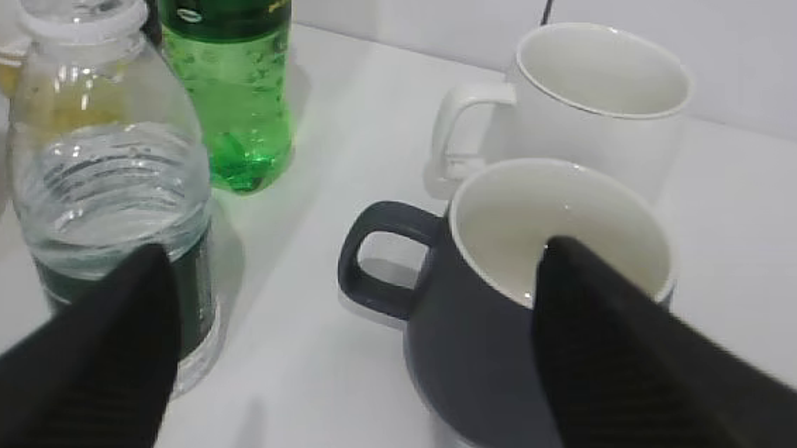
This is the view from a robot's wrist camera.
(1) In which lateral direction, left or right, does the handle @ [407, 220] sit relative to the gripper? Tell me briefly.
Solution: With respect to the fingers, the handle @ [407, 220] is located on the right.
(2) Along the approach direction, how far must the gripper still advance to reach the handle @ [407, 220]? A rough figure will do. Tell me briefly.
Solution: To be level with the handle @ [407, 220], the gripper must still advance 124 millimeters.
